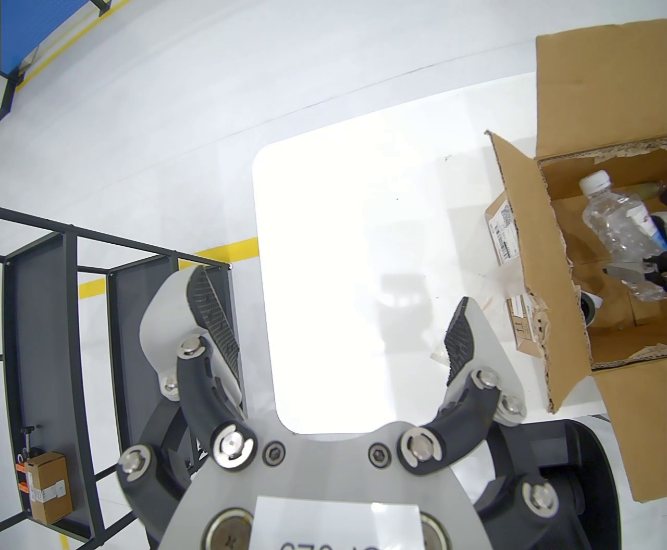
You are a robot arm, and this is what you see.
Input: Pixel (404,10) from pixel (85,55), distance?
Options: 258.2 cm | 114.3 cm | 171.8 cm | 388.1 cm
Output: 258.2 cm
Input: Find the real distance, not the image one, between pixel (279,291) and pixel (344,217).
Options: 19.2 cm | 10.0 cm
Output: 19.2 cm
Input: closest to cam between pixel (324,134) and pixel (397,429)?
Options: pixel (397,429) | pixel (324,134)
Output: pixel (397,429)
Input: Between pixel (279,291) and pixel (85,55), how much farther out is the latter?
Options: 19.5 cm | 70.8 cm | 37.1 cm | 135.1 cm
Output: 135.1 cm
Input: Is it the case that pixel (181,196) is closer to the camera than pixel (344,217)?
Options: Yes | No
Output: No
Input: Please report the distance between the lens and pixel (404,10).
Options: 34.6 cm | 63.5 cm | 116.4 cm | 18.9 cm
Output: 116.4 cm
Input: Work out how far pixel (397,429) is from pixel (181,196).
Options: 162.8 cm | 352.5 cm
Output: 162.8 cm
